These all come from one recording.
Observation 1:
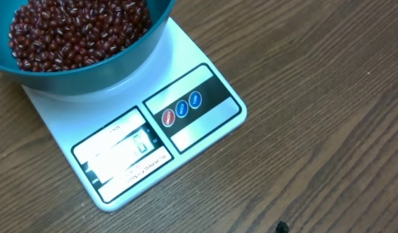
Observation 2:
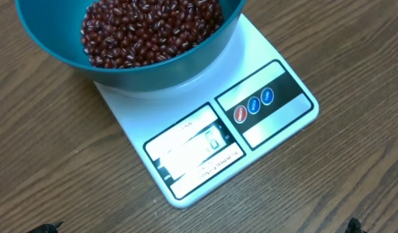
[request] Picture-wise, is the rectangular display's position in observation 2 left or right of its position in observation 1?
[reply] right
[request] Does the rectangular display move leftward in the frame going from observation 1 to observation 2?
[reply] no
